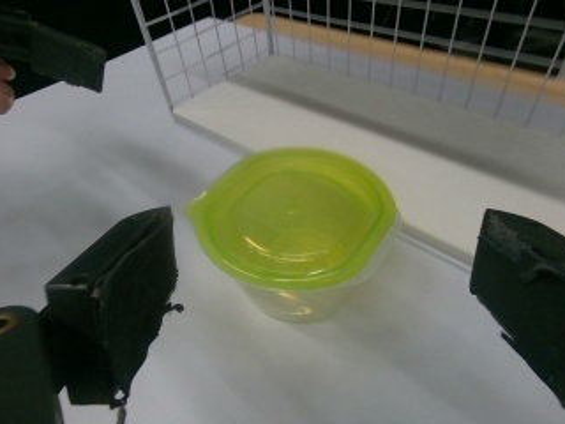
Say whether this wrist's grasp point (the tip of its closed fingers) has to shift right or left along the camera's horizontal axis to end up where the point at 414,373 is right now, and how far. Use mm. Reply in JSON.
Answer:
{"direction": "right", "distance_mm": 60}

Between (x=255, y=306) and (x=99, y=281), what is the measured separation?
0.591 ft

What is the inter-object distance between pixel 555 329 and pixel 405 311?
16.3 centimetres

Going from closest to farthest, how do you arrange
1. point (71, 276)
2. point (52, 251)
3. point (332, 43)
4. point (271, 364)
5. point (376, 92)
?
point (71, 276), point (271, 364), point (52, 251), point (376, 92), point (332, 43)

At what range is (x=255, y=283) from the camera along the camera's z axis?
176mm

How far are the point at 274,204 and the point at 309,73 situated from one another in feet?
0.813

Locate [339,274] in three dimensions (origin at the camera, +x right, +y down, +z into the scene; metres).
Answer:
(0.026, 0.028, 0.175)

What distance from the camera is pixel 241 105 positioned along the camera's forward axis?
15.16 inches

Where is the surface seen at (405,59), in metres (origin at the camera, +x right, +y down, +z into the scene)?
(0.149, -0.185, 0.462)

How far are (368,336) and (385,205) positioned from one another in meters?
0.076

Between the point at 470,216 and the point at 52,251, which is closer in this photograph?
the point at 470,216

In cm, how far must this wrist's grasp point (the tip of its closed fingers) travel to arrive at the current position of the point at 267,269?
7.6

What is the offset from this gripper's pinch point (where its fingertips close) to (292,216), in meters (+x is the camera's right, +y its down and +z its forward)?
(-0.004, -0.004, 0.099)

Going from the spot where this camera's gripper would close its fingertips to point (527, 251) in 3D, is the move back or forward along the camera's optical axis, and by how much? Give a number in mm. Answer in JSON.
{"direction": "back", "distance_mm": 37}

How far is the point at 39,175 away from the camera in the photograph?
35.6 centimetres

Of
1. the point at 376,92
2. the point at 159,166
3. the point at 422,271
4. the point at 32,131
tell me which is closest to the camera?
the point at 422,271

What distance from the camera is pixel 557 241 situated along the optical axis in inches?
2.99

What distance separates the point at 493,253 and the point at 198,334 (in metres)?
0.184

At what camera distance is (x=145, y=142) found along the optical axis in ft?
1.246

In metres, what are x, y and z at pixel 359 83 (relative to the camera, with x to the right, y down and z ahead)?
(0.079, -0.131, 0.393)

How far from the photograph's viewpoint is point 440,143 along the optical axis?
1.021ft

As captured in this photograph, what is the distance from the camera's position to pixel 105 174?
35.0 centimetres

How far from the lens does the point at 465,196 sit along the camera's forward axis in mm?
267

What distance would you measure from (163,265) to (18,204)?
1.036 feet

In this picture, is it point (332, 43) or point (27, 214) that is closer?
point (27, 214)

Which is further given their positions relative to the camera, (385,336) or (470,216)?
(470,216)

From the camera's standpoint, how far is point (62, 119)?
1.407 feet
